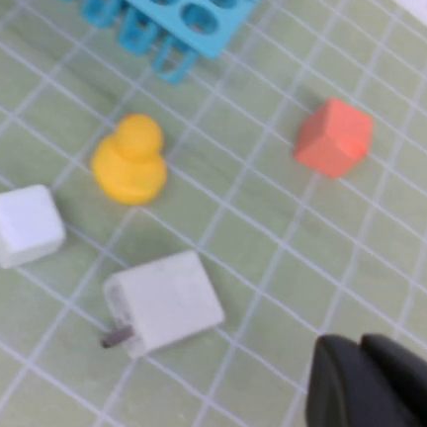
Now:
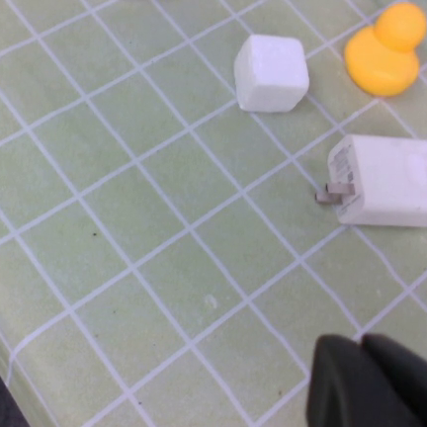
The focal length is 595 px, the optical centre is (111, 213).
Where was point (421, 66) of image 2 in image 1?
[168, 157]
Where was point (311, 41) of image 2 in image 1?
[58, 162]
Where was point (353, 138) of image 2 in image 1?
[119, 278]
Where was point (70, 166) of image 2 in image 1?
out of view
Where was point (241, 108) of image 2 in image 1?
[4, 268]
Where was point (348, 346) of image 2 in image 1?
on the gripper
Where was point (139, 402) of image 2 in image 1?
out of view
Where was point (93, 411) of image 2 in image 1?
out of view
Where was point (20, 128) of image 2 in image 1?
out of view
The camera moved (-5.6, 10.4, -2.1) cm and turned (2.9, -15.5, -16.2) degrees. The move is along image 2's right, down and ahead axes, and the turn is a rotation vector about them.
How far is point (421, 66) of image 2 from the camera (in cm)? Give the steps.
In image 1: (168, 157)
Lens distortion: small
Corrected for the turn = (168, 157) rotated by (-2.9, 15.5, 16.2) degrees = (347, 227)
Parallax in y = 227 − 66 = 161 px
Pixels from centre = 227 − 213 = 14 px
Depth = (focal length × move down − pixels from centre × move ahead) / parallax = (595 × 10.4 − 14 × (-2.1)) / 161 = (6188 − (-29.4)) / 161 = 6217.4 / 161 = 38.6 cm
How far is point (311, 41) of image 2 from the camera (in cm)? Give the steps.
In image 1: (58, 162)
Lens distortion: small
Corrected for the turn = (58, 162) rotated by (-2.9, 15.5, 16.2) degrees = (230, 201)
Parallax in y = 201 − 41 = 160 px
Pixels from centre = 201 − 213 = -12 px
Depth = (focal length × move down − pixels from centre × move ahead) / parallax = (595 × 10.4 − (-12) × (-2.1)) / 160 = (6188 − 25.2) / 160 = 6162.8 / 160 = 38.5 cm
